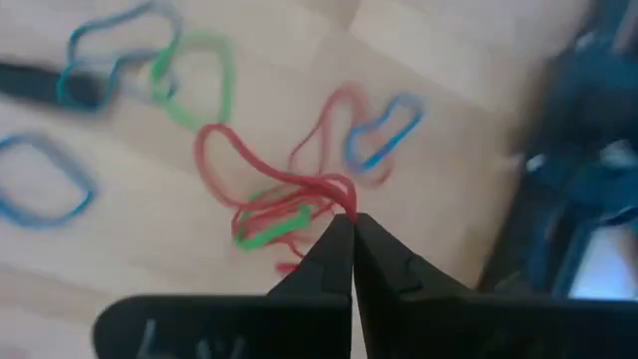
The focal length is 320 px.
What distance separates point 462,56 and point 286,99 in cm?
14.8

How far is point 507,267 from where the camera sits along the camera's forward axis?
268 millimetres

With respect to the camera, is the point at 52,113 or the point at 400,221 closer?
the point at 52,113

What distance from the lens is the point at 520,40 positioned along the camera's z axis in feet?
0.885

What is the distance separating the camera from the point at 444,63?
255 millimetres

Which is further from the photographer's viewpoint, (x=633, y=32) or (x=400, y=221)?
(x=633, y=32)

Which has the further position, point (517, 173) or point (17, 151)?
point (517, 173)

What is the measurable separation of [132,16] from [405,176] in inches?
8.58

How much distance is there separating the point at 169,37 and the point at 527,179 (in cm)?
29.8

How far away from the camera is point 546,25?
0.901ft

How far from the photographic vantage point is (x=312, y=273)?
6.4cm

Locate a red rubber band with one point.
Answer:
[261, 178]

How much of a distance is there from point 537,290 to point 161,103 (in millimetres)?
317

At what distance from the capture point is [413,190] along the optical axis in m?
0.255

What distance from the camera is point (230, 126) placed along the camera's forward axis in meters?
0.221

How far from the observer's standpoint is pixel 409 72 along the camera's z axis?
0.248m

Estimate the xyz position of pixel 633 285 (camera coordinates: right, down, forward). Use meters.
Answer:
(0.313, 0.105, 0.316)

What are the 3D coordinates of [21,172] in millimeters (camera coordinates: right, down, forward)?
(-179, -4, 194)
